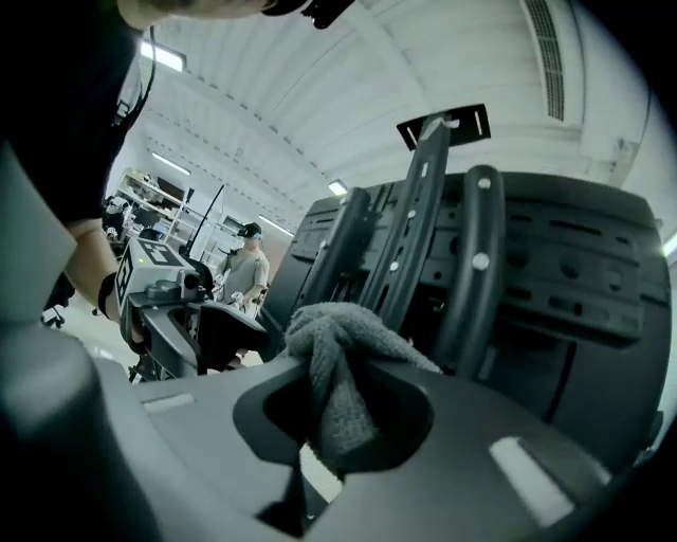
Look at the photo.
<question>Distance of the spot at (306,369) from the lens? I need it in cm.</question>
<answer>7.8 cm</answer>
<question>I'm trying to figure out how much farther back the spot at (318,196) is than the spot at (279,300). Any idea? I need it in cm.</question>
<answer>231.4 cm</answer>
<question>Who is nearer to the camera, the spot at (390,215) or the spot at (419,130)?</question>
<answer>the spot at (390,215)</answer>
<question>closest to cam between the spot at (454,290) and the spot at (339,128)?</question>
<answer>the spot at (454,290)</answer>
